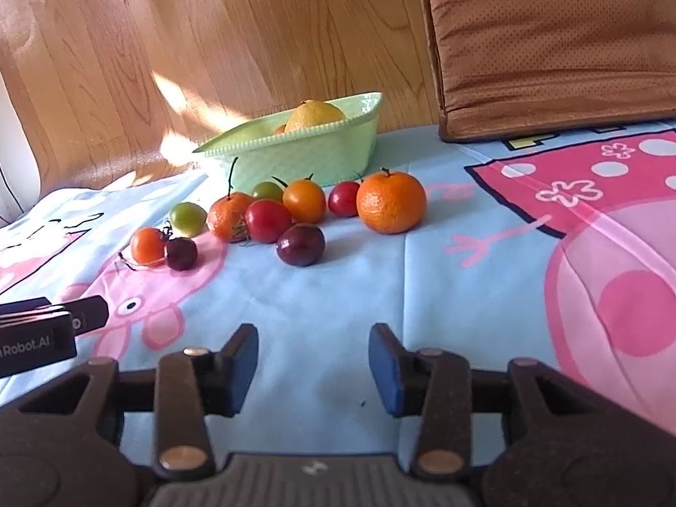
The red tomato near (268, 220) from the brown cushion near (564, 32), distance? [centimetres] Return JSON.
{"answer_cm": 42.5}
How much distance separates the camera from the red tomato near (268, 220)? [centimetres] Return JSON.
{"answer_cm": 28.7}
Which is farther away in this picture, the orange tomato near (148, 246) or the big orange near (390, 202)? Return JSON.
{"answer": "orange tomato"}
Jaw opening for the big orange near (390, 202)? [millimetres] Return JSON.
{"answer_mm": 43}
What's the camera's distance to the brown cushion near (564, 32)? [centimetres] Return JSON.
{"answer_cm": 41.8}
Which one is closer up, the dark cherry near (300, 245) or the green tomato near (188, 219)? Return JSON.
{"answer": "dark cherry"}
